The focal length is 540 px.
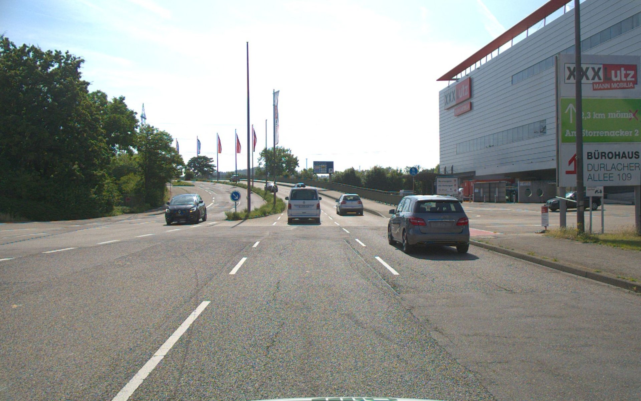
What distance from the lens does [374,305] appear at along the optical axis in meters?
7.45

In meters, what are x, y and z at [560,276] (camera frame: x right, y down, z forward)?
(4.45, 1.43, 10.25)

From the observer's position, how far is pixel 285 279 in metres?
9.82

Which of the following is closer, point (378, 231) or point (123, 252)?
point (123, 252)

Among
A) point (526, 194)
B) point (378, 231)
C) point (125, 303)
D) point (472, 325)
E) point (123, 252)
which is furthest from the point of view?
point (526, 194)

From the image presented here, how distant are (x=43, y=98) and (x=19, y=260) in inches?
1523

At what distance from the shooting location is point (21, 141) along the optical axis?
154ft

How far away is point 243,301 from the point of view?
765 cm

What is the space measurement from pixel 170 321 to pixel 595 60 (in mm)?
17231

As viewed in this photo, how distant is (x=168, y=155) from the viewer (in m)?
67.4

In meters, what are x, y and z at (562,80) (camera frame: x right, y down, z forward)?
(7.96, -3.75, 18.14)

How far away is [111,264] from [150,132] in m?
57.8

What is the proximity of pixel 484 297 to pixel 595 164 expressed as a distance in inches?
496

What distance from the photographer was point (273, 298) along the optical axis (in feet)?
26.5

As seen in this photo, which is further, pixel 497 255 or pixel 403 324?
pixel 497 255

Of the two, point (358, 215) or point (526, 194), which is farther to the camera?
point (526, 194)

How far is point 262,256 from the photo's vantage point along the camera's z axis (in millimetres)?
13443

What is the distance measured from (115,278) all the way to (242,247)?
20.3 ft

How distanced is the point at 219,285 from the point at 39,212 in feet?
123

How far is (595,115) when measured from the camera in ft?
60.1

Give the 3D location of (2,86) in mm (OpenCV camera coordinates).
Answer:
(-26035, -8518, 43456)

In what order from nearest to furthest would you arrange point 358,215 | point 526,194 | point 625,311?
point 625,311 → point 358,215 → point 526,194

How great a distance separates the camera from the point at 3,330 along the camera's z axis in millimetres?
5905
